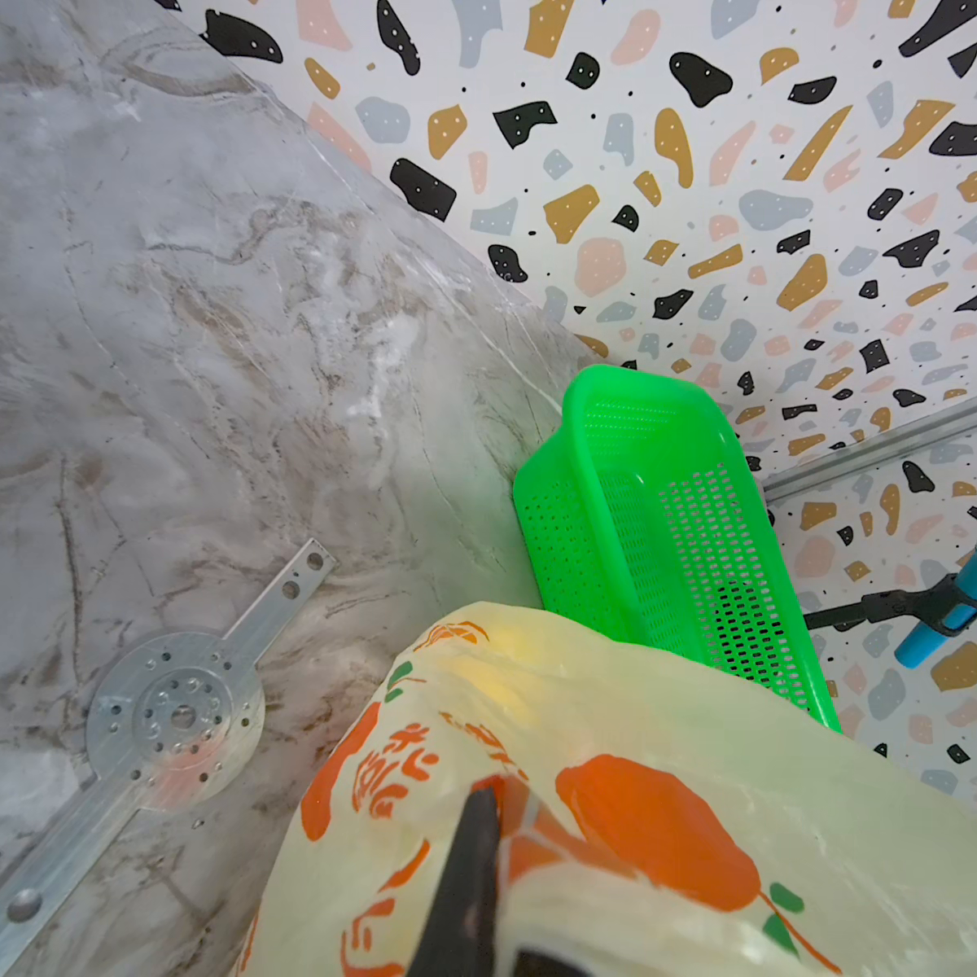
For the round metal plate at (170,724), the width is 6.6 cm.
The distance from the camera to the green basket at (654,547) is 54.0 cm.
The range from the camera to the round metal plate at (170,724) is 23.1 cm.
